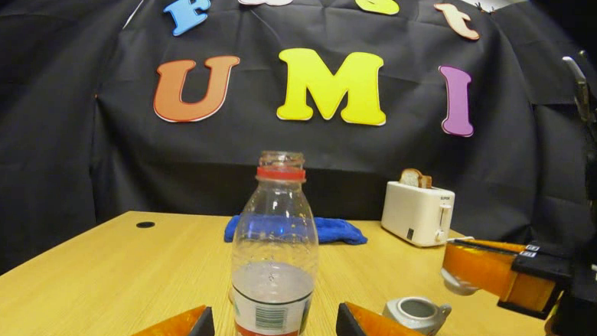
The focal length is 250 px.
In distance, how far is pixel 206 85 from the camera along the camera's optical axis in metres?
0.687

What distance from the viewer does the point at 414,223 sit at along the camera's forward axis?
510 millimetres

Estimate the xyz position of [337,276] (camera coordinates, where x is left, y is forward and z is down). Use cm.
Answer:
(-6.6, 35.4, 19.5)

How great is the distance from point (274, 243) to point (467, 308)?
0.328 m

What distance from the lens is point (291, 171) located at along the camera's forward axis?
0.450 ft

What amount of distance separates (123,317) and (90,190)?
0.688 m

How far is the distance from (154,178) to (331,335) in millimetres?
696

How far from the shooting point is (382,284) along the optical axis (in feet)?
1.070

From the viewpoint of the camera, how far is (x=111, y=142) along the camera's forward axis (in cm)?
66.4

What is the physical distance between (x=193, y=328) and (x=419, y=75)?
0.926 metres

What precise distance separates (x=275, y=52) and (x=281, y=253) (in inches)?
29.08

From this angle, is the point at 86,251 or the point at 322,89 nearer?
the point at 86,251

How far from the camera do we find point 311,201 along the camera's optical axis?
68.9 centimetres

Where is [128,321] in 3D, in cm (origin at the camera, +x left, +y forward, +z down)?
(19.2, 17.2, 18.7)

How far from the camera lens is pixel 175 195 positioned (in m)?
0.674

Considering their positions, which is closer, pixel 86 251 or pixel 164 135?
pixel 86 251

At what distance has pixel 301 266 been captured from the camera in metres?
0.130

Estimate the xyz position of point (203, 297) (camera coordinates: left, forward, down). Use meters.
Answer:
(0.124, 0.258, 0.187)

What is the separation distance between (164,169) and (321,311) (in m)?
0.639

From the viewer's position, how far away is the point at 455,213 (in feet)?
2.389

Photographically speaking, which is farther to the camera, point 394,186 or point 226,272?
point 394,186
